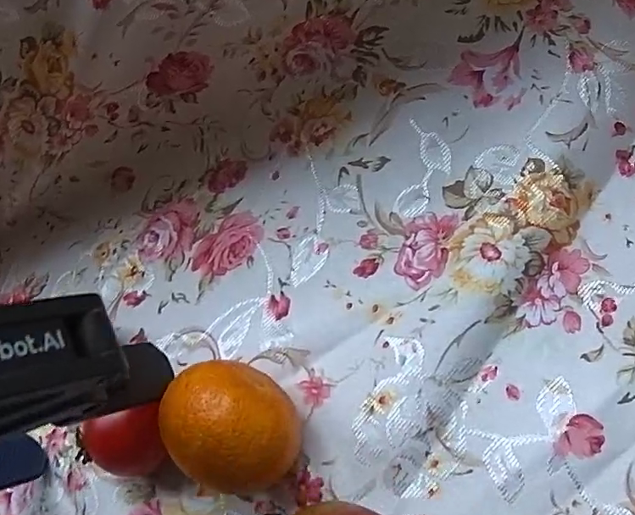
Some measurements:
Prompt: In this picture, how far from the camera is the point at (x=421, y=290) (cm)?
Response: The camera is 20.7 cm from the point at (x=421, y=290).

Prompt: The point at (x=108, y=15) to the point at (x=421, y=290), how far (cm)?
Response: Around 14.1 cm, point to point.

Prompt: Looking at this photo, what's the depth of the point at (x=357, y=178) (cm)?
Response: Depth: 23.3 cm.

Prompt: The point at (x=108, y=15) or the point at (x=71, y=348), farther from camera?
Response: The more distant is the point at (x=108, y=15).

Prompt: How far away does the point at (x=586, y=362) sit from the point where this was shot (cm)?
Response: I'd estimate 18.0 cm.

